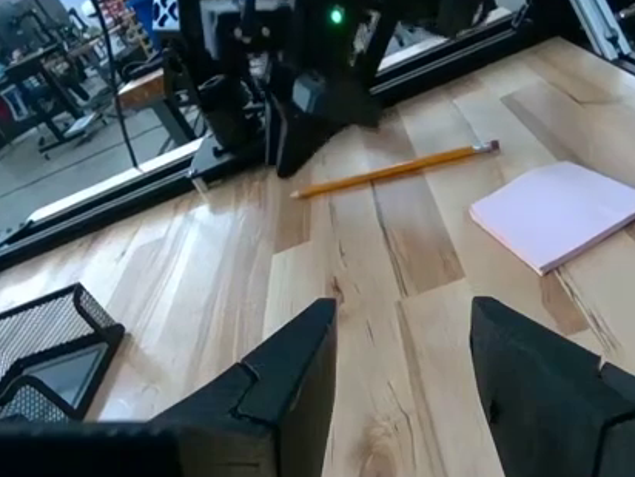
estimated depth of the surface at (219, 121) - 574 mm
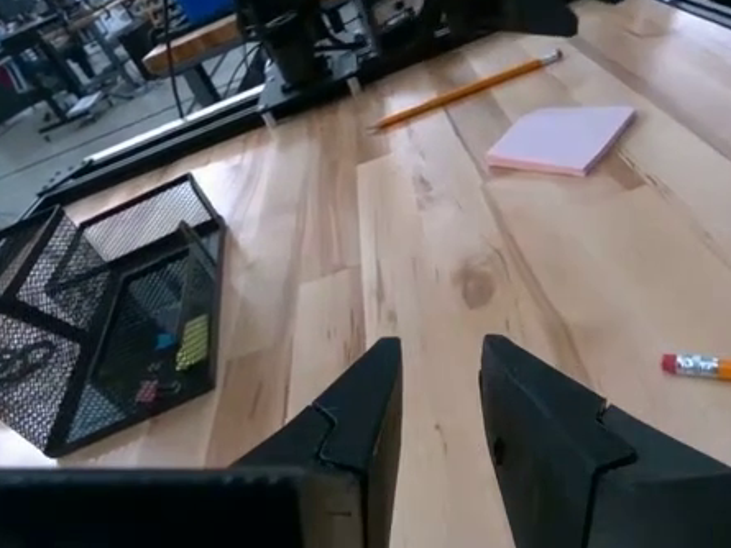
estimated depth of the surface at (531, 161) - 351 mm
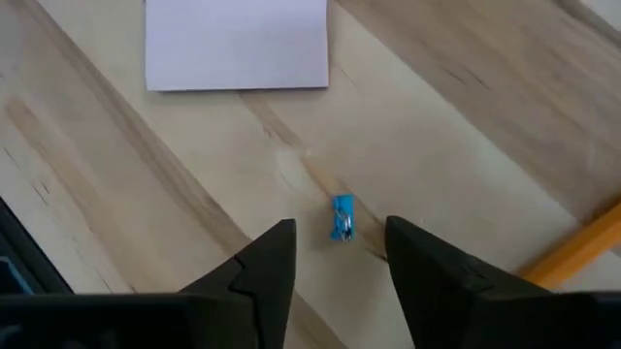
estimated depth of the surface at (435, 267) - 71 mm
